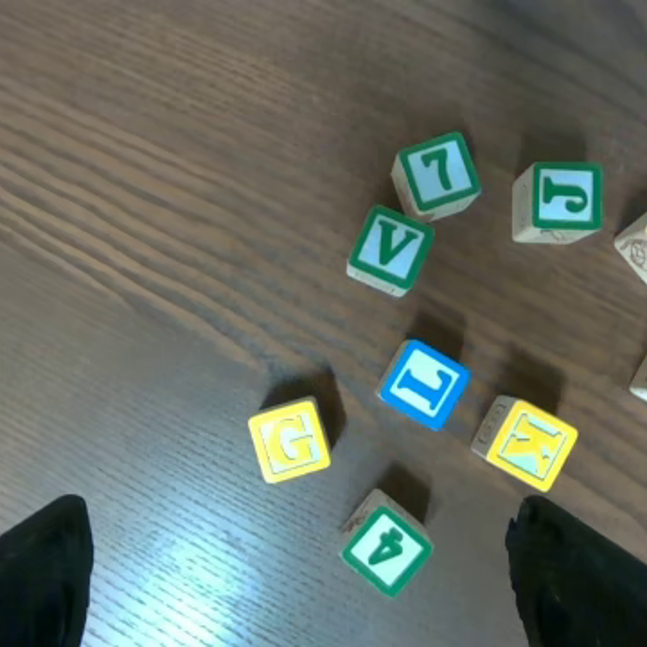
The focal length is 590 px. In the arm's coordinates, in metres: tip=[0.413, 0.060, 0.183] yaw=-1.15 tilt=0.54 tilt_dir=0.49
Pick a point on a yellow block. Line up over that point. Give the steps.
Yellow block: at (288, 437)
Spot straight below the gripper: (305, 432)
Error right in the image: about -0.008 m
Error up in the image: about -0.002 m
Image right, in the arm's axes = (cos(yaw), sin(yaw)) = (cos(-1.15), sin(-1.15)) = (0.408, -0.913)
Image up, in the arm's axes = (-sin(yaw), cos(yaw)) = (0.913, 0.408)
Move = error right * image right + error up * image up = -0.008 * (0.408, -0.913) + (-0.002) * (0.913, 0.408) = (-0.005, 0.006) m
Goal = tip + move = (0.413, 0.060) + (-0.005, 0.006) = (0.408, 0.066) m
Distance to move = sqrt((-0.005)^2 + 0.006^2) = 0.008 m
Already lined up (within 0.02 m)? 0.008 < 0.02, so yes
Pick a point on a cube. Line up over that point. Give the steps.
Cube: at (432, 171)
Spot straight below the gripper: (305, 432)
Error right in the image: about 0.055 m
Error up in the image: about 0.116 m
Image right, in the arm's axes = (cos(yaw), sin(yaw)) = (cos(-1.15), sin(-1.15)) = (0.408, -0.913)
Image up, in the arm's axes = (-sin(yaw), cos(yaw)) = (0.913, 0.408)
Move = error right * image right + error up * image up = 0.055 * (0.408, -0.913) + 0.116 * (0.913, 0.408) = (0.128, -0.003) m
Goal = tip + move = (0.413, 0.060) + (0.128, -0.003) = (0.541, 0.057) m
Distance to move = sqrt(0.128^2 + (-0.003)^2) = 0.128 m
Already lined up (within 0.02 m)? 0.128 >= 0.02, so no
